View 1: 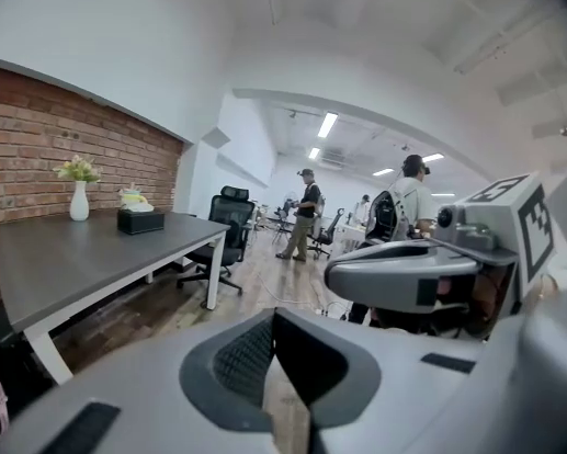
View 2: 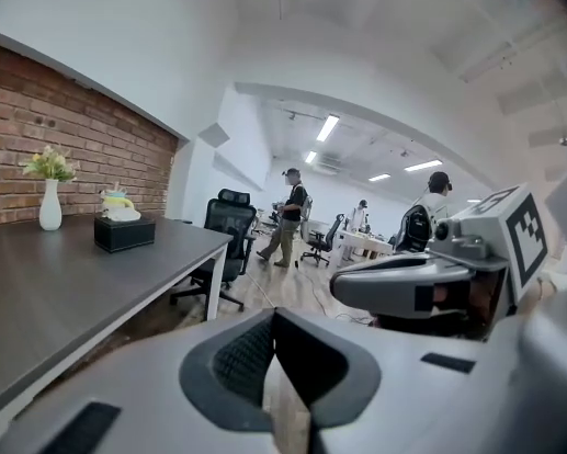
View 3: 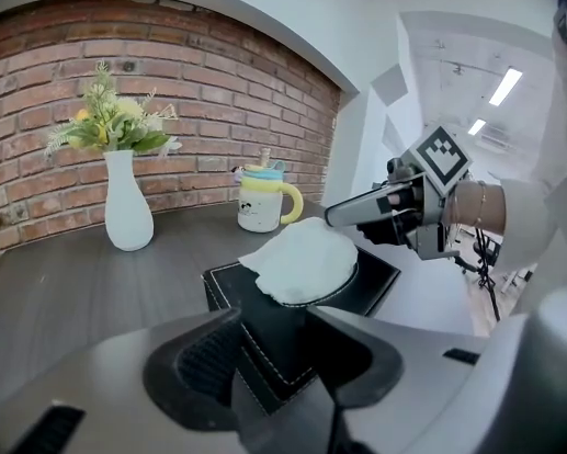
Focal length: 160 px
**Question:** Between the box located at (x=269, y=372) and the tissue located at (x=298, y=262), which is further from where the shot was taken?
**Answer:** The tissue.

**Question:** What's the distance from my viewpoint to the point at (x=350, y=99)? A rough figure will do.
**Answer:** ~0.9 meters.

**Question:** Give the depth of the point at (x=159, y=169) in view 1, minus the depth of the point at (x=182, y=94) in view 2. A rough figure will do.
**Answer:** 0.3 meters.

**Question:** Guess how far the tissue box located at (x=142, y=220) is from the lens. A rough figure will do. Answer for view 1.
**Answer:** ~0.6 meters.

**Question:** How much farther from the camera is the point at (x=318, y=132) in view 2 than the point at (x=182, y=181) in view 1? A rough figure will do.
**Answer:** 2.2 meters.

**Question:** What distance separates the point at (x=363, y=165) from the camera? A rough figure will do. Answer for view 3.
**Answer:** ~1.0 meters.

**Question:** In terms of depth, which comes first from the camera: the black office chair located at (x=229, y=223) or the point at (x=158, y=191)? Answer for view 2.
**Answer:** The point at (x=158, y=191).

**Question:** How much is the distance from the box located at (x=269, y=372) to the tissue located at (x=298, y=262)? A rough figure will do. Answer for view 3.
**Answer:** ~0.1 meters.

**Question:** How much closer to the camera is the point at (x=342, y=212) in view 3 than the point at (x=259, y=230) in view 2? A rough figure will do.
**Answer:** 4.5 meters.

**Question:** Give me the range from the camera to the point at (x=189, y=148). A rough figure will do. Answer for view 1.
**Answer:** ~1.5 meters.

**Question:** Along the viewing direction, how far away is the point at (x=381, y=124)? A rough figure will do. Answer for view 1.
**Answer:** ~1.5 meters.

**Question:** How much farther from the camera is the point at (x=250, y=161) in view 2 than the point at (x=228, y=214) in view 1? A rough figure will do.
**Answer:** 1.5 meters.

